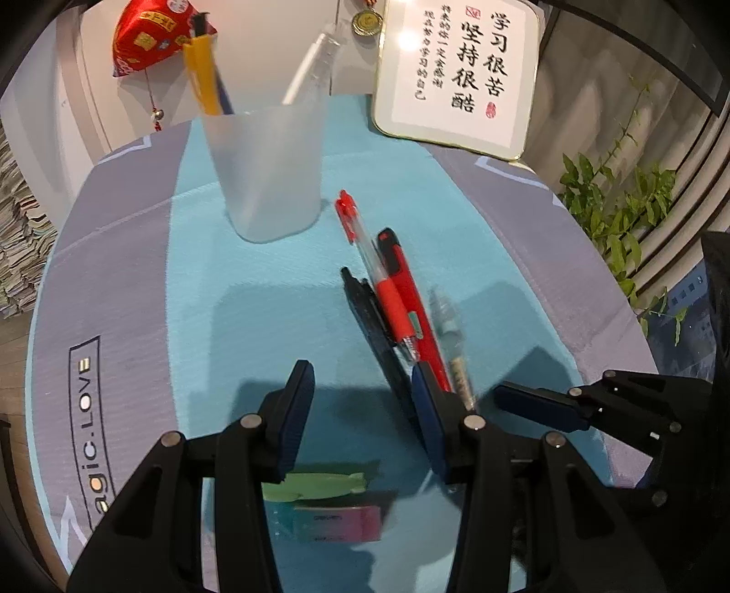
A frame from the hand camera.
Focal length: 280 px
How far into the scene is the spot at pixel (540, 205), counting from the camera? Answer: 251 mm
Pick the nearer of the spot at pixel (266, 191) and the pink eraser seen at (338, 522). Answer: The pink eraser seen at (338, 522)
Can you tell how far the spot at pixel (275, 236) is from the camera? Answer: 178 mm
